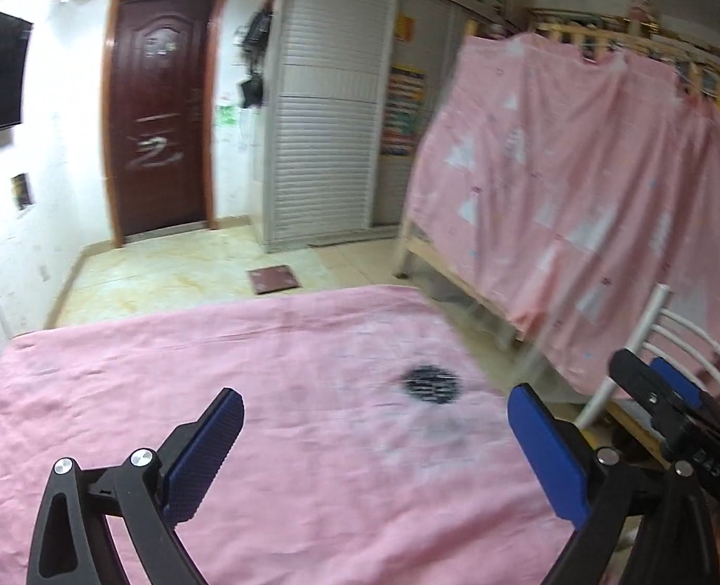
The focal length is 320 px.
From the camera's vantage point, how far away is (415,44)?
5.771ft

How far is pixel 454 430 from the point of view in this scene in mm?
241

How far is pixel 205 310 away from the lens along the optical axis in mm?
329

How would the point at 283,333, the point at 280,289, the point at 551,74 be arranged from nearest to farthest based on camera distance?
the point at 283,333, the point at 551,74, the point at 280,289

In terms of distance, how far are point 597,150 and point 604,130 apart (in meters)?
0.10

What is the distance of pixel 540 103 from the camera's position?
3.461 feet

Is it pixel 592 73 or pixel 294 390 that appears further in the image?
pixel 592 73

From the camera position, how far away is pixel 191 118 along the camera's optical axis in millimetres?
1946

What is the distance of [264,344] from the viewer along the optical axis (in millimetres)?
305

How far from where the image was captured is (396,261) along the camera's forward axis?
1.98 m

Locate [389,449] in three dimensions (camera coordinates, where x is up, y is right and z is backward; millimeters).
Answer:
(-120, 21, -223)

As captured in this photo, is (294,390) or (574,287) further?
(574,287)

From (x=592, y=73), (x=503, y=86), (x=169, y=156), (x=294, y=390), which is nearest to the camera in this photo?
(x=294, y=390)

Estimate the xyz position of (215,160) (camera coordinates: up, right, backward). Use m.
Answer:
(1.008, -1.110, -2.129)

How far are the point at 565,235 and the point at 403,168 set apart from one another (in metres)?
1.52

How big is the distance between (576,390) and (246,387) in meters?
1.22

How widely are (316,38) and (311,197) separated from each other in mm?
1068

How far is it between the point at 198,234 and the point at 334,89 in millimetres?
1489

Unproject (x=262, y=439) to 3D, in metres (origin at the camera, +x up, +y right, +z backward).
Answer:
(-0.112, -0.076, -0.220)

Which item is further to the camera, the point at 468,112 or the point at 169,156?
the point at 169,156

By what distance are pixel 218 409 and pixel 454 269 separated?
1.55 metres

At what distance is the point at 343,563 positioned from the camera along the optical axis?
0.14 metres

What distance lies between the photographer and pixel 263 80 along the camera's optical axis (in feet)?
4.98
